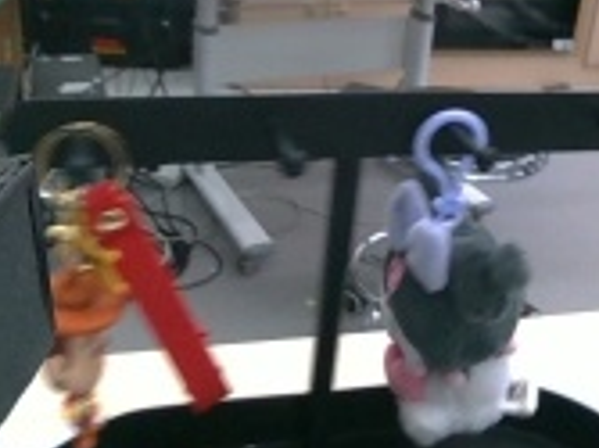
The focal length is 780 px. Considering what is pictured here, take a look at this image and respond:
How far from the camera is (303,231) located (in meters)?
1.870

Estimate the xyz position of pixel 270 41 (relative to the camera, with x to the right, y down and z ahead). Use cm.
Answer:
(-6.7, -44.0, 184.5)

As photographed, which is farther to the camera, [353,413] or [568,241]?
[568,241]

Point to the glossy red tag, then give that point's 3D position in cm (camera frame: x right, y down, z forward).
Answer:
(152, 295), at (-5.3, 2.5, 29.3)

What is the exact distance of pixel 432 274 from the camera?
30.0 centimetres

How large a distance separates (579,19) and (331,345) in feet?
8.996

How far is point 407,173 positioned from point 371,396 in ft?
5.844

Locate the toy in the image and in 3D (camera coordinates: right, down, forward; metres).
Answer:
(450,310), at (0.059, 0.033, 0.307)

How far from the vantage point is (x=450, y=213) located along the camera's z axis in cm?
29.8

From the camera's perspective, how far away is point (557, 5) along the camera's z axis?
9.072ft

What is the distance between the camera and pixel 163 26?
2.707m

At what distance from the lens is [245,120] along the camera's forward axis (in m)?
0.274

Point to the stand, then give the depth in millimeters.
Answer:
[335,127], 281 millimeters

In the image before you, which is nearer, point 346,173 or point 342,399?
point 346,173

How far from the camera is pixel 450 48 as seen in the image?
2.773 meters

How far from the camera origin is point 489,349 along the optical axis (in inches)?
12.45

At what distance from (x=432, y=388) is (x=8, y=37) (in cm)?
242.3

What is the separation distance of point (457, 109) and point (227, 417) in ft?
0.611

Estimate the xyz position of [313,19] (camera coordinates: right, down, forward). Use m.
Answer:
(0.037, -0.511, 1.907)

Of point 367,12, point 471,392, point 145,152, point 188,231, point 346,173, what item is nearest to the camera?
point 145,152
